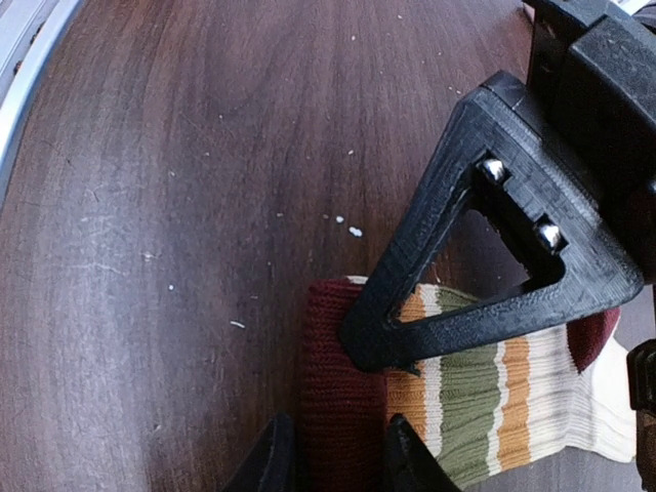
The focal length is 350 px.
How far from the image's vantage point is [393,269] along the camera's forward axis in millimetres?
92

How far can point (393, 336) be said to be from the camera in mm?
91

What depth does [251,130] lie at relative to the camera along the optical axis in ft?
0.387

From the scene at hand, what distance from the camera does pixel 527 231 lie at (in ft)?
0.252

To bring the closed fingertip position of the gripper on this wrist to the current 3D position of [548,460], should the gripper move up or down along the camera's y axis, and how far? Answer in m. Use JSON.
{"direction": "down", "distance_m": 0.057}

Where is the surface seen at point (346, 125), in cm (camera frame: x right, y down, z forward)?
(0.6, -4.7, 13.4)

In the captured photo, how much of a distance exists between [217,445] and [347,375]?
0.147 ft

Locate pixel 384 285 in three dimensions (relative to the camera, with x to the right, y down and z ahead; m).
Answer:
(0.014, 0.011, 0.093)

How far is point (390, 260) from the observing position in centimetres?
9.2

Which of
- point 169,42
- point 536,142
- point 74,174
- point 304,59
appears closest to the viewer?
point 536,142

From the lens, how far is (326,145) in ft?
0.420

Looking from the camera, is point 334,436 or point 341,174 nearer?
point 334,436

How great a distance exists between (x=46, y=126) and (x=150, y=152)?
0.044m

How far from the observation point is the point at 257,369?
0.321ft

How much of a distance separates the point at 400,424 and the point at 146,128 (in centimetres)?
12.1

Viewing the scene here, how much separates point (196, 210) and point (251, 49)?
76 mm

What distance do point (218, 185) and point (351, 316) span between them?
5.9 cm

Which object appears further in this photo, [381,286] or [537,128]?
[381,286]

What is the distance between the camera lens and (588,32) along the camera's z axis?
4.5cm

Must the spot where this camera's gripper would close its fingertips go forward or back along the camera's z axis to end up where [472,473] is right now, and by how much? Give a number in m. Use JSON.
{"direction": "forward", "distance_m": 0.019}

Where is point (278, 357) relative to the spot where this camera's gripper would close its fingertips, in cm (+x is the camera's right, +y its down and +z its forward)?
(-1.8, -2.0, 0.9)

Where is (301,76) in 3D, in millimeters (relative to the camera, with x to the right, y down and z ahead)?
(-13, -70, 133)

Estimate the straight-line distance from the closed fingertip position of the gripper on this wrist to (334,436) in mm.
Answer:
2

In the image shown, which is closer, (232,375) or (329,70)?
(232,375)

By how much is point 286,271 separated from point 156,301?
4.2 cm

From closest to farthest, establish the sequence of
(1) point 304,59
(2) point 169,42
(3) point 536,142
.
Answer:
(3) point 536,142 < (2) point 169,42 < (1) point 304,59

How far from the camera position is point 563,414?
135 mm
